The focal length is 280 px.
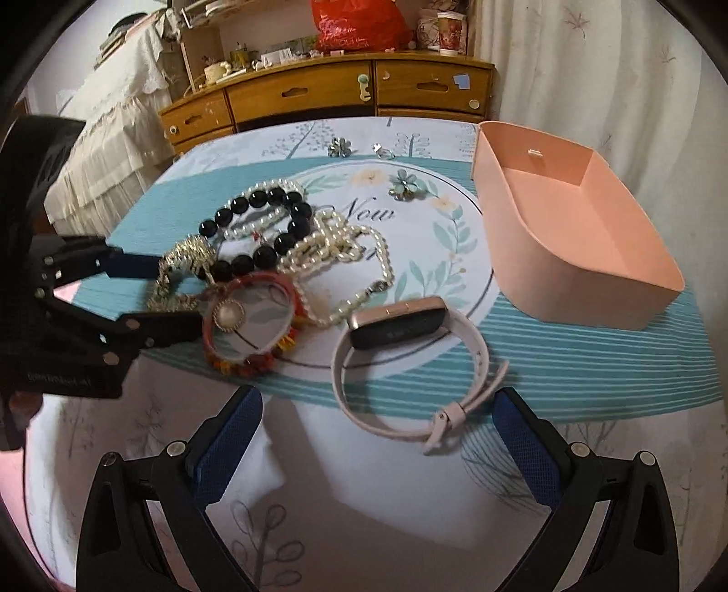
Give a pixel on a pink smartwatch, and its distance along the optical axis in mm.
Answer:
[401, 346], 129 mm

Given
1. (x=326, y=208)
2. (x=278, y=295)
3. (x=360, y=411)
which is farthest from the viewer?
(x=326, y=208)

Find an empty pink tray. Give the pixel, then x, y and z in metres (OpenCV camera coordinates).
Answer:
(587, 255), at (0.169, -0.035, 0.171)

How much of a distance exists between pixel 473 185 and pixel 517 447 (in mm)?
198

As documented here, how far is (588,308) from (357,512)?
0.492 ft

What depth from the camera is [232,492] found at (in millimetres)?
86

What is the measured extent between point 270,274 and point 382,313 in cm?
7.0

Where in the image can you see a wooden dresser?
(319,96)

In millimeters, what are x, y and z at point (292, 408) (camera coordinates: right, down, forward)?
(-36, 47, 111)

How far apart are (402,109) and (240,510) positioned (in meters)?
1.012

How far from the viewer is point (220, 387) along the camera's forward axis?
4.53 inches

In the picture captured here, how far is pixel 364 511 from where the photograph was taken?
0.085 metres

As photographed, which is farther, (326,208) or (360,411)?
(326,208)

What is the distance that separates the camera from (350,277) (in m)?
0.152

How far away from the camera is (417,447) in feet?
0.332

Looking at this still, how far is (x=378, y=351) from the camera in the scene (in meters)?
0.127

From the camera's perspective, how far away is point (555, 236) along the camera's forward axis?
180 millimetres

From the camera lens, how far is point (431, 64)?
610 mm

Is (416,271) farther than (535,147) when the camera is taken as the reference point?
No

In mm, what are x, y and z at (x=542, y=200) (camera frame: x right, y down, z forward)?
(152, -91, 206)
